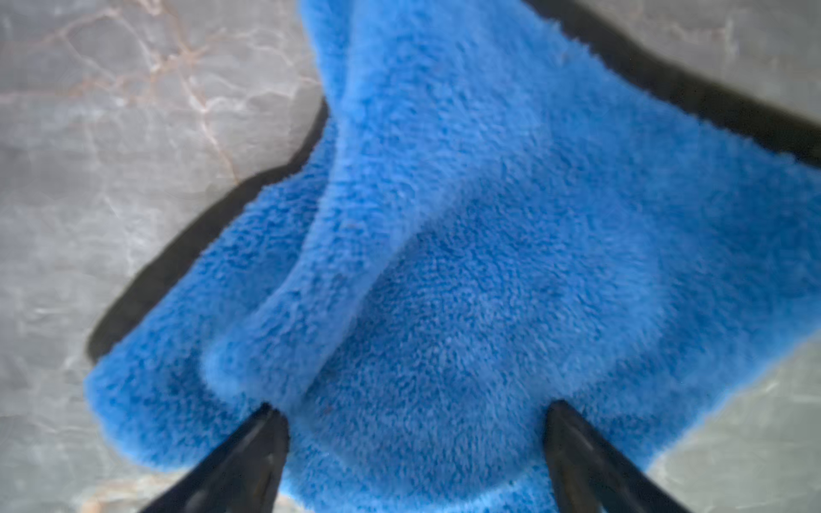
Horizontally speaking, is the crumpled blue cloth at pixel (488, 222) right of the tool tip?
yes
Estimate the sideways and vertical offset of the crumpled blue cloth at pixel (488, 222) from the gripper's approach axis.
right by 1.8 cm and up by 5.7 cm
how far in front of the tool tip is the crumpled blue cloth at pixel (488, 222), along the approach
around 1.8 cm
